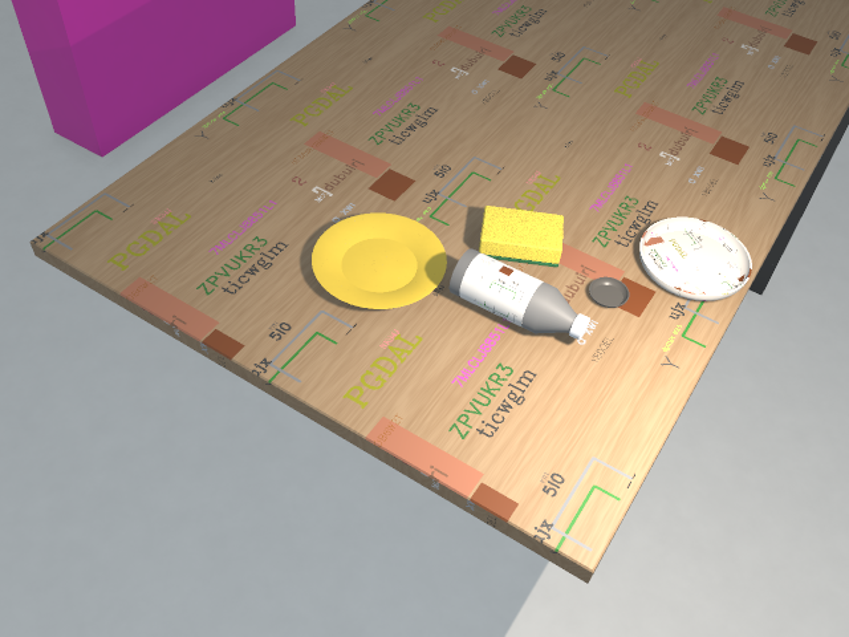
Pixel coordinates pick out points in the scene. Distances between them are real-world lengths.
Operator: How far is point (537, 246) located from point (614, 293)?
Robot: 4.7 in.
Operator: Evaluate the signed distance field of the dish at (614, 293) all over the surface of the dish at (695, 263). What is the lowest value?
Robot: 1.5 in.
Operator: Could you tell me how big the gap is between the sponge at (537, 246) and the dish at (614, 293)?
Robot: 2.1 in.
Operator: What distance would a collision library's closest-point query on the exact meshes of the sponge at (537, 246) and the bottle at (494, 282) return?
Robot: 1.3 in.
